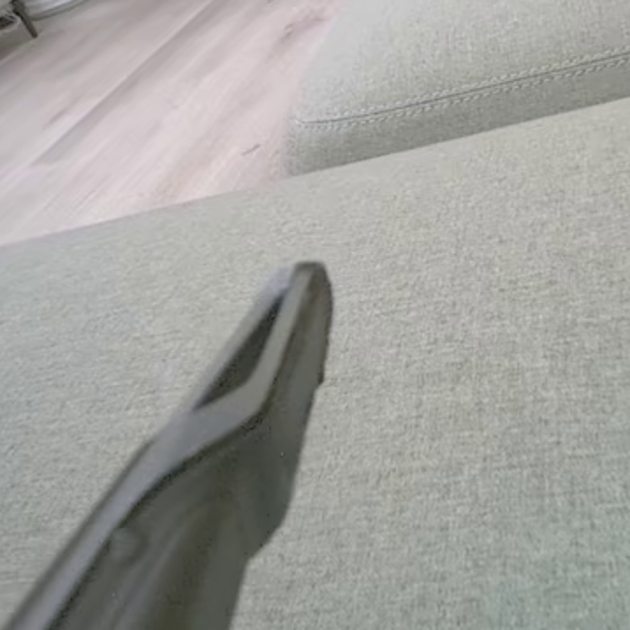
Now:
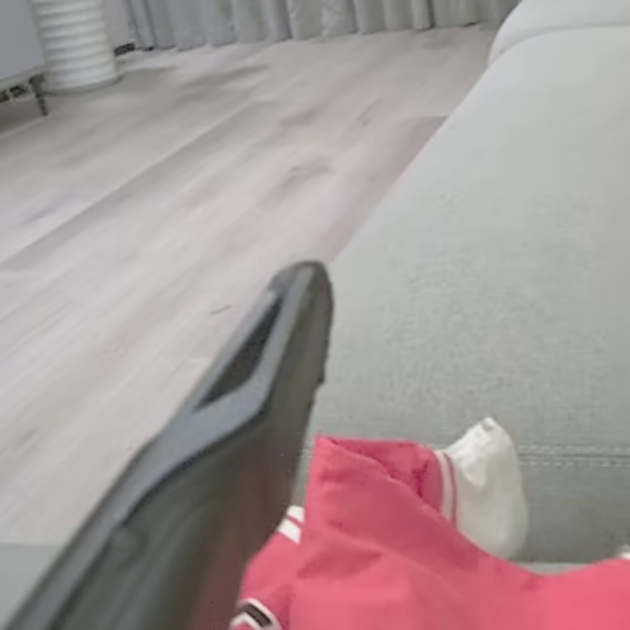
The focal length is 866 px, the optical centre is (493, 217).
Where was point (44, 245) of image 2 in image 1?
[71, 138]
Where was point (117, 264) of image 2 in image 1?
[143, 137]
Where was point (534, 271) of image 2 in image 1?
out of view
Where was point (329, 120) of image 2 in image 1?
out of view
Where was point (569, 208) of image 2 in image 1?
out of view
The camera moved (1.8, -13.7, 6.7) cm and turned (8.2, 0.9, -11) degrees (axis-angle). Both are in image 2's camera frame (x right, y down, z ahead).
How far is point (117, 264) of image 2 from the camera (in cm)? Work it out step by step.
Same point in image 1: (143, 137)
Lens distortion: small
Corrected for the turn = (143, 137) rotated by (-8.2, -0.9, 11) degrees = (140, 194)
Disparity in y = 194 - 264 = -70 px
Pixels from centre = 194 - 217 = -23 px
Depth = (focal length * move down - pixels from centre * move ahead) / disparity = (866 * (-13.7) - (-23) * 6.7) / (-70) = (-11864.2 - (-154.1)) / (-70) = -11710.1 / (-70) = 167.3 cm
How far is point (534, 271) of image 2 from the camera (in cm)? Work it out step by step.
Same point in image 1: out of view, so can't triangulate
Estimated depth: about 60.1 cm
